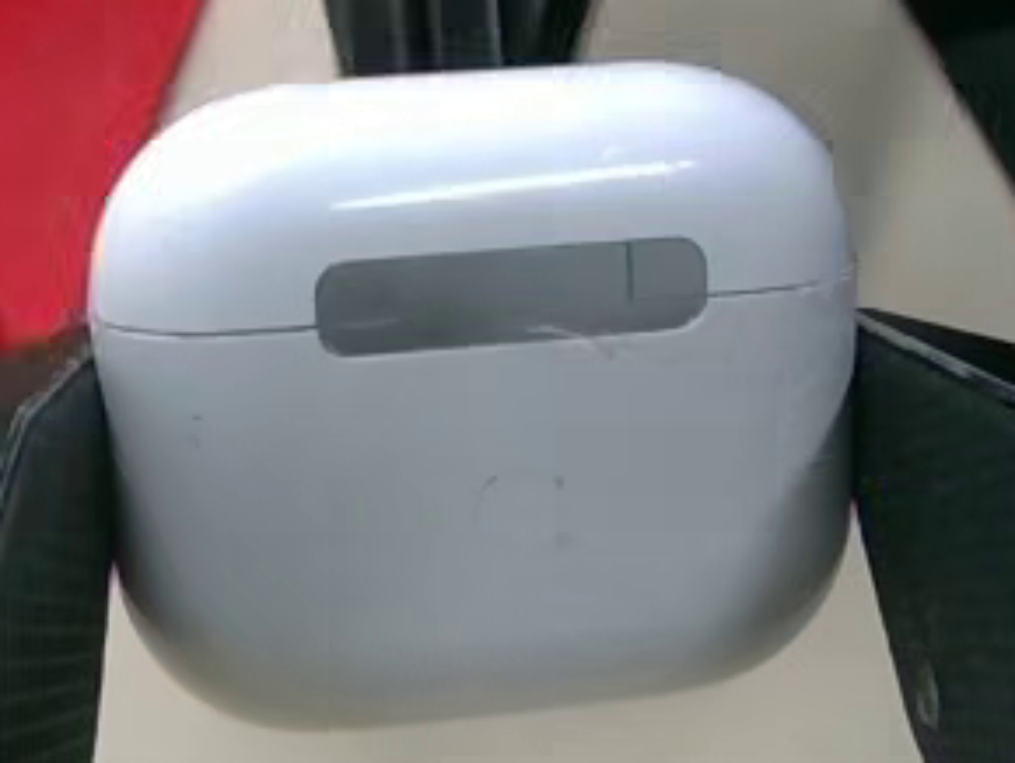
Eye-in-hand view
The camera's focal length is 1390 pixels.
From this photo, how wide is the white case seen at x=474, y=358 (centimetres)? Roughly 4.8 cm
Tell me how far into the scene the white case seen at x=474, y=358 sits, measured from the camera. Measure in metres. Roughly 0.087 m
